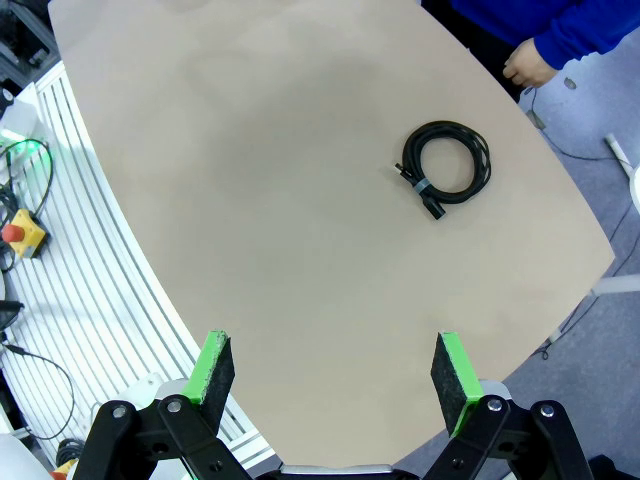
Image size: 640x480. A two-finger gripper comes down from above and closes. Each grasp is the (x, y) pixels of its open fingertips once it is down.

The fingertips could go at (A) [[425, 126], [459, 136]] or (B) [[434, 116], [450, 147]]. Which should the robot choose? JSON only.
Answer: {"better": "B", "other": "too_narrow"}

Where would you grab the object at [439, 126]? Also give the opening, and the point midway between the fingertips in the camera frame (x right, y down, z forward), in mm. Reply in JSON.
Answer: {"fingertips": [[405, 129], [431, 151]], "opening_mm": 47, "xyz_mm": [135, -152, 481]}

